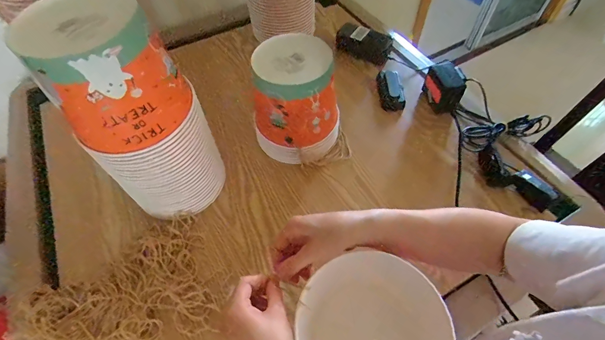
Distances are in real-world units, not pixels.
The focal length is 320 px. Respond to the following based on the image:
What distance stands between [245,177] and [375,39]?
1.502 feet

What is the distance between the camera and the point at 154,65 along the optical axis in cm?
36.0

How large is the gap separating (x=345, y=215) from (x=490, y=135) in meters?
0.40

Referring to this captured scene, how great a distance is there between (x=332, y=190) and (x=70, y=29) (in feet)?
1.44

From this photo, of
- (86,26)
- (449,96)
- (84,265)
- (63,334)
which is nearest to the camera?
(86,26)

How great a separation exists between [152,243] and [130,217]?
10.0 centimetres

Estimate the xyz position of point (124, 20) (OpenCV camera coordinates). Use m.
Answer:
(-0.189, -0.159, 0.335)

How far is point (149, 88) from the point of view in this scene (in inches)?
14.19

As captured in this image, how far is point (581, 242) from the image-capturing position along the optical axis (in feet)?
0.97

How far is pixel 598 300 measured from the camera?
26.7 centimetres

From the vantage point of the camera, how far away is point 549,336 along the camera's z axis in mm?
280

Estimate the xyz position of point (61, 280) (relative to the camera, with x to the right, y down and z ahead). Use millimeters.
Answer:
(-380, 175, 499)

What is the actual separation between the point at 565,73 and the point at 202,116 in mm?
1159

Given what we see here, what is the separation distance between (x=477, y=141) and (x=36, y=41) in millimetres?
665

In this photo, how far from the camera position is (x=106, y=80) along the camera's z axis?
0.33 metres

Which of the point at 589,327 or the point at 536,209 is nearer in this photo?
the point at 589,327

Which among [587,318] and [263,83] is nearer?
[587,318]

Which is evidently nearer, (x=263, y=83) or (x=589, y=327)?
(x=589, y=327)

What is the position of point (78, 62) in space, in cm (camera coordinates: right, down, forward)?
(-21.5, -10.3, 30.3)

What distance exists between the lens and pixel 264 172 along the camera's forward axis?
59.0 centimetres

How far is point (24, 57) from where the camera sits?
11.91 inches

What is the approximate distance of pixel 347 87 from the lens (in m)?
0.70

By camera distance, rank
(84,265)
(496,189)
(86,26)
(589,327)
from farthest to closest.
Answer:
(496,189), (84,265), (86,26), (589,327)
